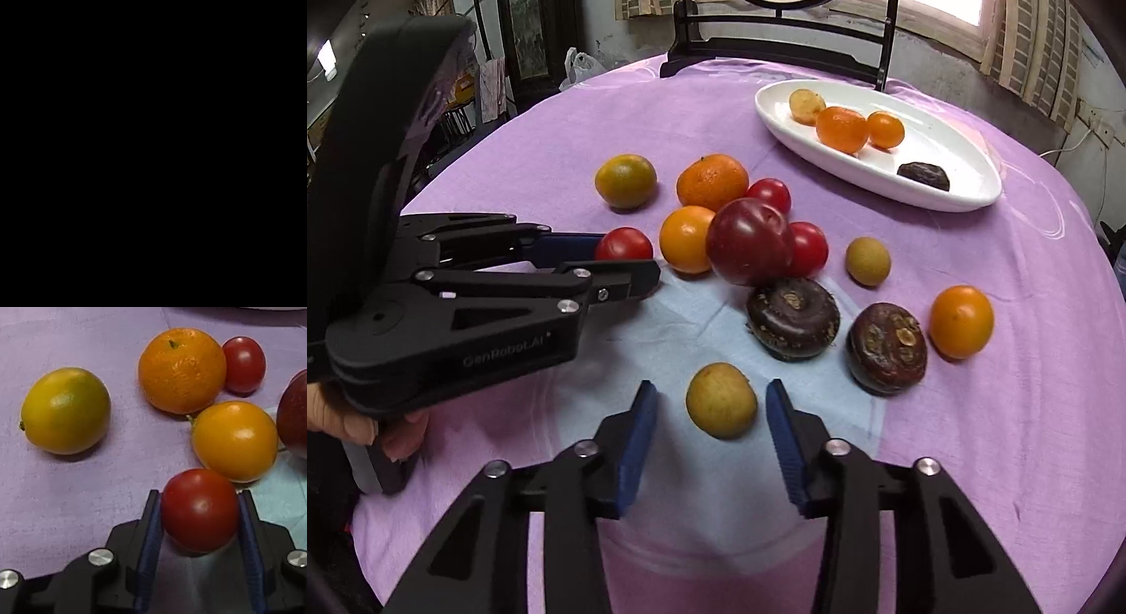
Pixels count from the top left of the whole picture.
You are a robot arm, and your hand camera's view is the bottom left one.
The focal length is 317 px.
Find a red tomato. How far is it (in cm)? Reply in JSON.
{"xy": [200, 509], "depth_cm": 10.3}
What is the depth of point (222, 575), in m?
0.113
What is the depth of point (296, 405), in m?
0.121
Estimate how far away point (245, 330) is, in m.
0.216
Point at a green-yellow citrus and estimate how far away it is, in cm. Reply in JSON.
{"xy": [65, 411], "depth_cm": 11.9}
